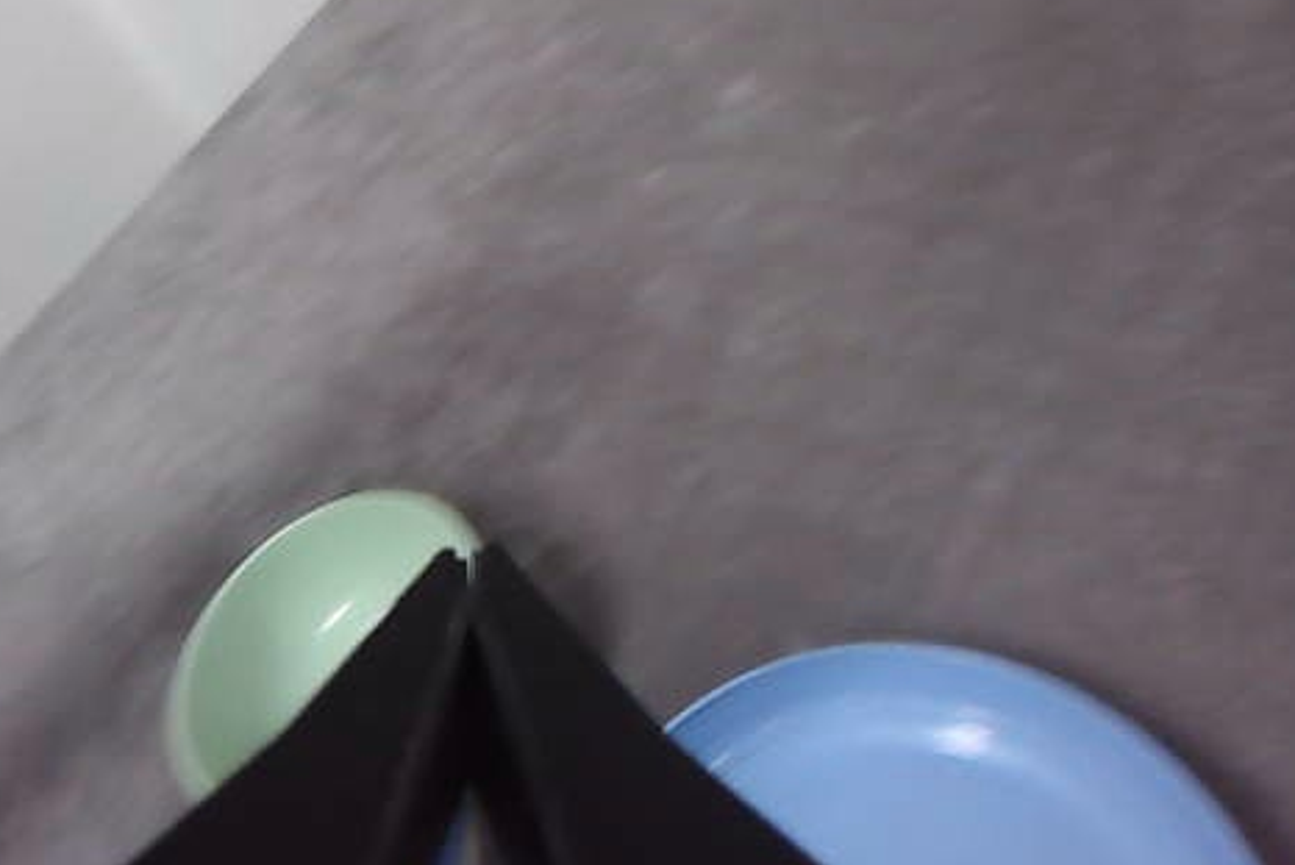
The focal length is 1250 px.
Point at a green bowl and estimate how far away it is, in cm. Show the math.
Location: (312, 593)
Edges: (168, 733), (423, 496)
Apparent size = sqrt((423 - 168)^2 + (733 - 496)^2) = 348 px
True size: about 13.7 cm
Depth = focal length * true size / apparent size = 1250 * 13.7 / 348 = 49.2 cm
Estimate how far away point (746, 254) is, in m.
0.60
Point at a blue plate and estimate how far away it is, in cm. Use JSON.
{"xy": [979, 796], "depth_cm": 38.3}
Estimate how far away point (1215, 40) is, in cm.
55.2
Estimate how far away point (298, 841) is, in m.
0.07
